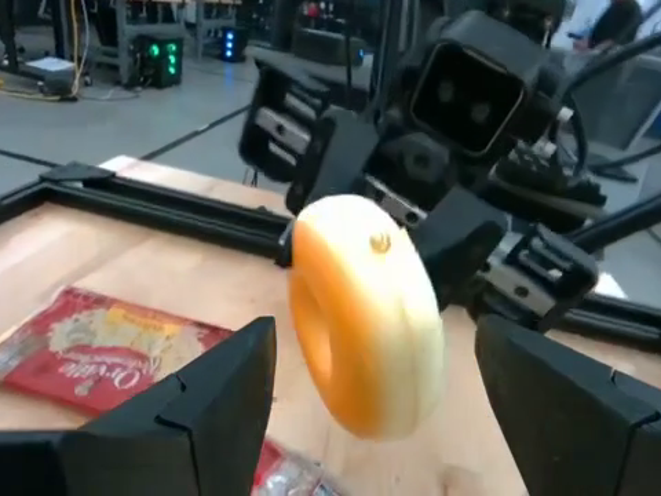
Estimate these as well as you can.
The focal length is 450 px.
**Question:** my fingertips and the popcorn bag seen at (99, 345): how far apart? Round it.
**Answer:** Something like 11 inches.

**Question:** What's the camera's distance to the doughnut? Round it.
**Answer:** About 4 inches from the camera.

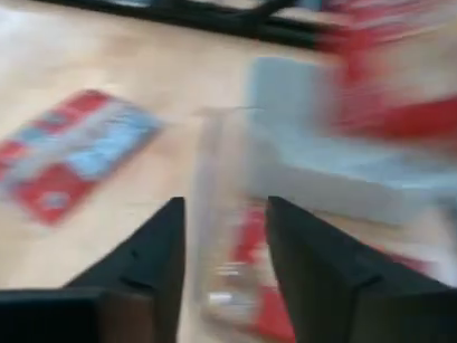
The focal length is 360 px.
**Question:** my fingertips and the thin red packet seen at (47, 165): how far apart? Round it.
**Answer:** Something like 10 inches.

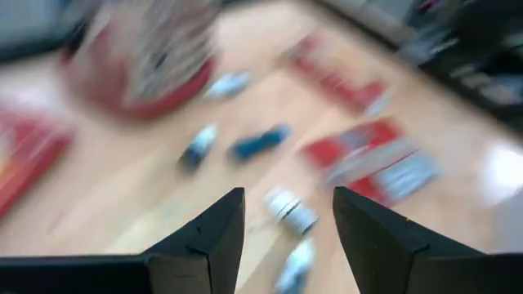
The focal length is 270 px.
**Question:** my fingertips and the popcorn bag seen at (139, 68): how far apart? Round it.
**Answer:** Something like 7 inches.

